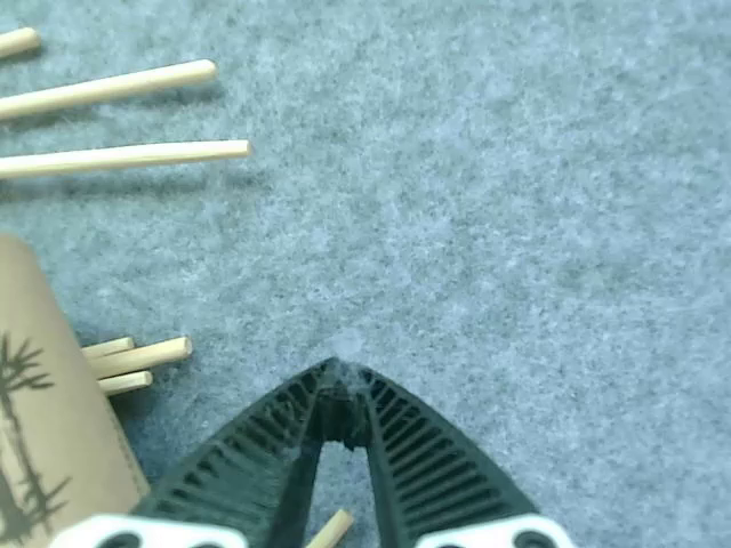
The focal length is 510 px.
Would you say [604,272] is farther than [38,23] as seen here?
No

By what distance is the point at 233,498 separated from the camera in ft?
0.27

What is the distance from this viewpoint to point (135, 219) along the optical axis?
149mm

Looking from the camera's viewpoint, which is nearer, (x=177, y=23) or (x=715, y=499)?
(x=715, y=499)

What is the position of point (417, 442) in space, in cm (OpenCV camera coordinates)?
(0.7, 3.3, 10.0)

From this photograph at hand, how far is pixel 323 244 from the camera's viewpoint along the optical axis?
14.5cm

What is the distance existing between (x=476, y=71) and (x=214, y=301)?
0.10 meters

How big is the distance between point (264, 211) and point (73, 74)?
0.07 meters

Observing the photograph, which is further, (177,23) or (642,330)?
(177,23)

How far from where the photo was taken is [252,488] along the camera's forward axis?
86 mm

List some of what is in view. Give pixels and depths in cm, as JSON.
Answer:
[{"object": "cup", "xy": [47, 424], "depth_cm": 9.0}]

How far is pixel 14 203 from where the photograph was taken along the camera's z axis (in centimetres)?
15.2

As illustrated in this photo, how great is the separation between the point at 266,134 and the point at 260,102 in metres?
0.01

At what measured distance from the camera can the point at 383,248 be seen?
0.14 m

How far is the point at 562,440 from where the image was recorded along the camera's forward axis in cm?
13.3

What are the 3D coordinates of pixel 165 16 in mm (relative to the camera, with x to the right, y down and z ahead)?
(-66, -80, 160)

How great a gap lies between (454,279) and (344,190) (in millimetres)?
40

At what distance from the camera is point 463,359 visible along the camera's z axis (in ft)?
0.45
